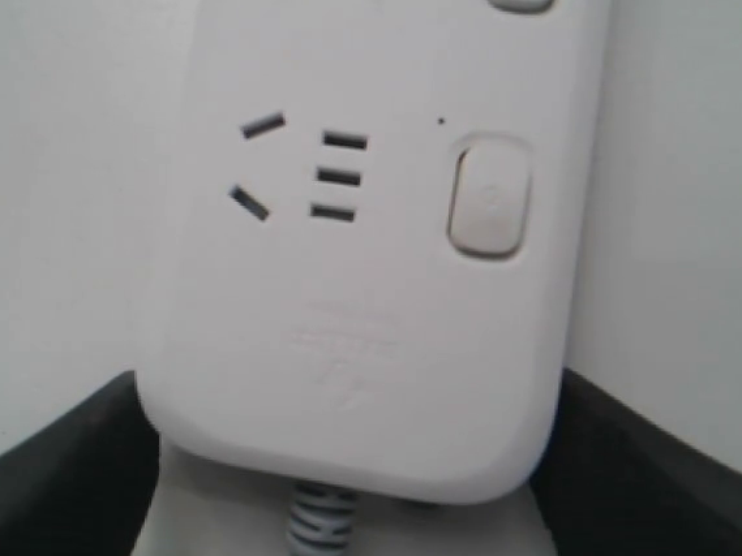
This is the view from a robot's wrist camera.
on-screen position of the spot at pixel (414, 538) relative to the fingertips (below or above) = below
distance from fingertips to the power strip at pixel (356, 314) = 3.0 centimetres
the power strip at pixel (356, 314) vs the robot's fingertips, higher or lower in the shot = higher
